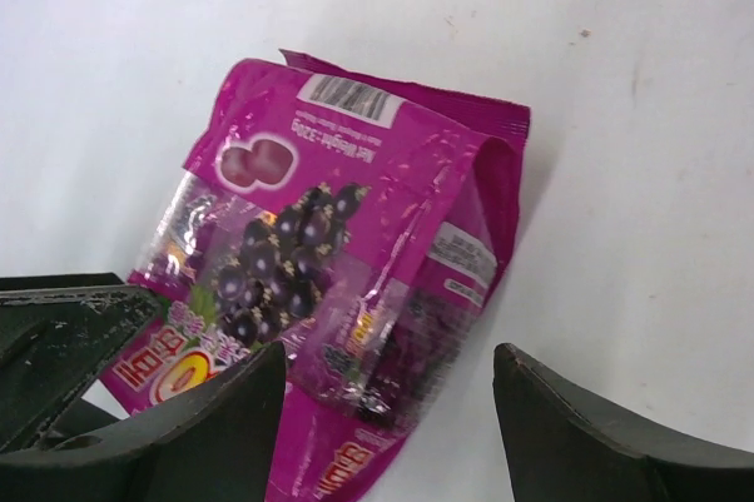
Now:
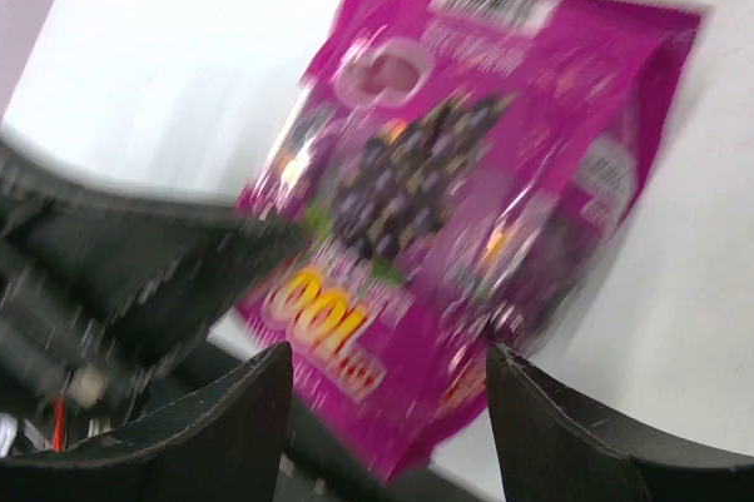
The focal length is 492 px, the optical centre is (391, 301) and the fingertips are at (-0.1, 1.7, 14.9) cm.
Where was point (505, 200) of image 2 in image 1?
[368, 284]
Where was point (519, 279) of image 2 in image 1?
[386, 358]
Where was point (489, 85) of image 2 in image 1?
[350, 174]
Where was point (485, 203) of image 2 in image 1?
[351, 286]
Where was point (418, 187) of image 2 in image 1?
[295, 269]
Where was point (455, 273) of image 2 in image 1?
[328, 355]
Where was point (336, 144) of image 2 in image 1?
[218, 229]
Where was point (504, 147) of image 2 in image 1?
[365, 232]
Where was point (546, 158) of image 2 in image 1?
[400, 244]
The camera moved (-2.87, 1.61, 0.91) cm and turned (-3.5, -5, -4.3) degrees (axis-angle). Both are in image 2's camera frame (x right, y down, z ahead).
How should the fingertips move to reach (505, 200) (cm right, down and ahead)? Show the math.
In image 1: (368, 284)
Lens distortion: small
Corrected for the turn = (368, 284) rotated by (3.5, 5, 4.3) degrees = (413, 254)
Disparity in x = 413 − 505 = -92 px
Pixels from centre = 413 − 391 = 22 px
Depth = (focal length × move right − pixels from centre × move ahead) ÷ disparity = (492 × (-2.87) − 22 × 0.91) ÷ (-92) = (-1412.04 − 20.02) ÷ (-92) = -1432.06 ÷ (-92) = 15.6 cm
Right of the camera = (x − centre x) × depth ÷ focal length = (505 − 391) × 15.6 ÷ 492 = 3.6 cm
Down from the camera = (y − centre y) × depth ÷ focal length = (200 − 301) × 15.6 ÷ 492 = -3.2 cm
From the fingertips = (right, down, depth) − fingertips = (3.6, -3.2, 15.6) − (-0.1, 1.7, 14.9) = (3.7, -4.9, 0.7) cm
If I closed now, would that point be between the fingertips? no
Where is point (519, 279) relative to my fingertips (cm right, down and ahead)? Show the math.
In image 1: (386, 358)
Lens distortion: small
Corrected for the turn = (386, 358) rotated by (3.5, 5, 4.3) degrees = (426, 329)
Disparity in x = 426 − 519 = -93 px
Pixels from centre = 426 − 391 = 35 px
Depth = (focal length × move right − pixels from centre × move ahead) ÷ disparity = (492 × (-2.87) − 35 × 0.91) ÷ (-93) = (-1412.04 − 31.85) ÷ (-93) = -1443.89 ÷ (-93) = 15.5 cm
Right of the camera = (x − centre x) × depth ÷ focal length = (519 − 391) × 15.5 ÷ 492 = 4.0 cm
Down from the camera = (y − centre y) × depth ÷ focal length = (279 − 301) × 15.5 ÷ 492 = -0.7 cm
From the fingertips = (right, down, depth) − fingertips = (4.0, -0.7, 15.5) − (-0.1, 1.7, 14.9) = (4.1, -2.4, 0.6) cm
If I closed now, would that point be between the fingertips? no
